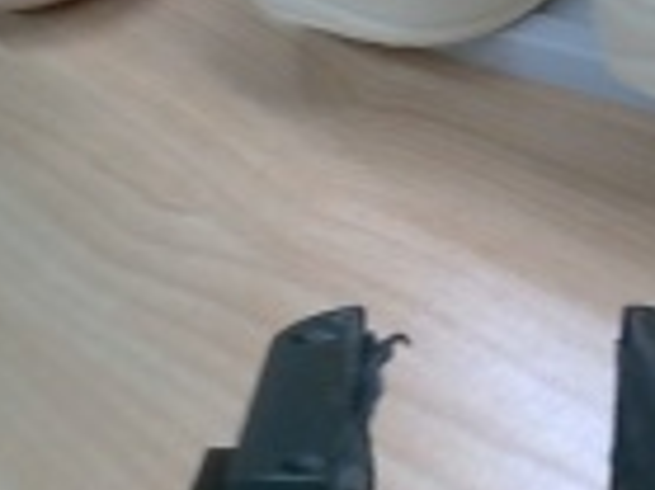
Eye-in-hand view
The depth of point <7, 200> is 0.291 metres.
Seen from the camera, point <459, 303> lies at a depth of 0.212 metres.
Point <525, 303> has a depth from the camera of 0.206 metres.
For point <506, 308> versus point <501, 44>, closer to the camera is point <506, 308>.
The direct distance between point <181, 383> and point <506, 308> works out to 0.074 metres.
